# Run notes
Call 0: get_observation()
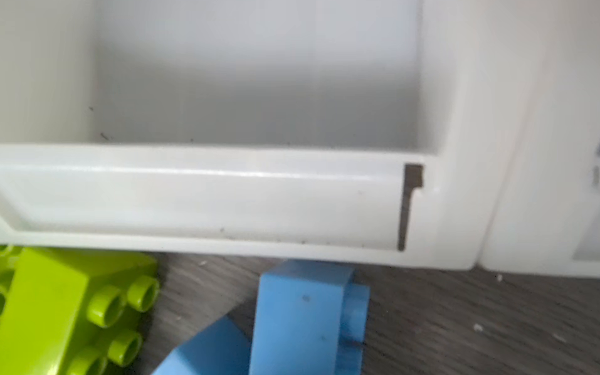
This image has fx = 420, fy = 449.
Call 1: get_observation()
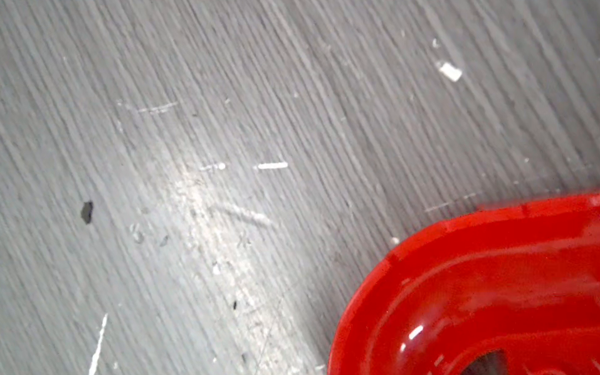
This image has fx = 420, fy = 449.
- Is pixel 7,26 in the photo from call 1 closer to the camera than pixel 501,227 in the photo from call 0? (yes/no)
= no
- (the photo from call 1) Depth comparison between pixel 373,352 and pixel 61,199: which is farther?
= pixel 61,199
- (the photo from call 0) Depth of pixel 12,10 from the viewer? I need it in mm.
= 107
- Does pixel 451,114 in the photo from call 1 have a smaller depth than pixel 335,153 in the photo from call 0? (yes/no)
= no
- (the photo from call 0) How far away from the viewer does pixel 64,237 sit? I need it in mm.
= 103
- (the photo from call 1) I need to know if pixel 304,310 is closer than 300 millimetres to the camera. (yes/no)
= yes
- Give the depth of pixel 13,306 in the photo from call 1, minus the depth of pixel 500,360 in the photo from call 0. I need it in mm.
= 43
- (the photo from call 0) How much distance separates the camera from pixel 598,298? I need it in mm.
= 107
